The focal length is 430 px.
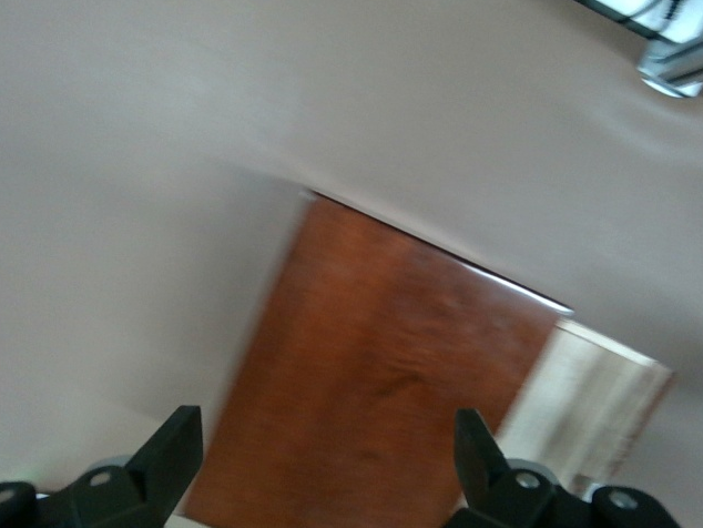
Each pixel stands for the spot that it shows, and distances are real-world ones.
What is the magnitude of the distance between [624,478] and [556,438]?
0.130m

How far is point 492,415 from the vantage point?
405 mm

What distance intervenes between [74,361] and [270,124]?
440mm

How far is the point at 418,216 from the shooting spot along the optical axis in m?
0.586

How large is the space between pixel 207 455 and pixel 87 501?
1.161 ft

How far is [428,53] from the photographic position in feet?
1.820

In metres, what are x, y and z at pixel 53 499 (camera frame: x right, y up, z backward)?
(-0.072, -0.057, -0.104)

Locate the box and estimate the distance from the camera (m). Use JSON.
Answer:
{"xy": [385, 364], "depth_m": 0.398}

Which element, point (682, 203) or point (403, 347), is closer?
point (403, 347)

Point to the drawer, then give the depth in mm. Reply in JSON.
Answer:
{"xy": [584, 408], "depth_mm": 629}

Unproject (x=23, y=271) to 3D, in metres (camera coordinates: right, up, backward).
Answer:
(-0.458, -0.010, -0.599)

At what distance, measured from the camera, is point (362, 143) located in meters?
0.572

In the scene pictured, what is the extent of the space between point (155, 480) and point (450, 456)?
0.354m

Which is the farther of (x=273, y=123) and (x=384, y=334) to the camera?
(x=273, y=123)

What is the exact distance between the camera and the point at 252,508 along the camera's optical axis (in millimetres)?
422

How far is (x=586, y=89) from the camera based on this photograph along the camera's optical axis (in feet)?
1.839

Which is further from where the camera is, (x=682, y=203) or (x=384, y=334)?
(x=682, y=203)

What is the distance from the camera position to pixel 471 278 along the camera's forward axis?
0.385m

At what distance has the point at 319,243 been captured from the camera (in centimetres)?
38.2
